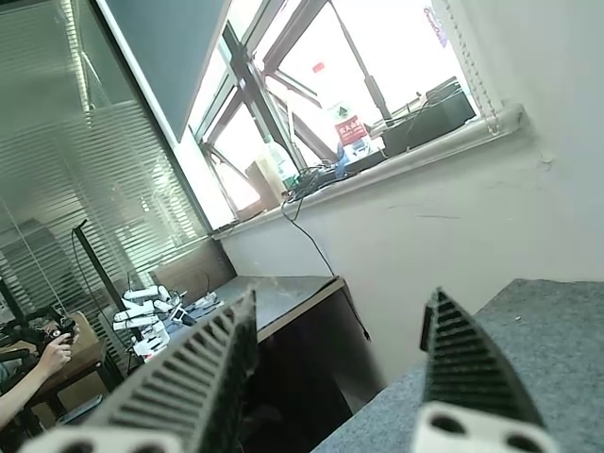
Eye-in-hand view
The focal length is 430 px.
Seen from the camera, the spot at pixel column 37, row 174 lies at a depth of 221 cm.
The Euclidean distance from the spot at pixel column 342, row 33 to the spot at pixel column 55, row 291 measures 192 cm.
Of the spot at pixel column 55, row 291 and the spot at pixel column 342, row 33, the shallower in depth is the spot at pixel column 342, row 33.
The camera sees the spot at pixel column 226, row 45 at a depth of 162 cm.
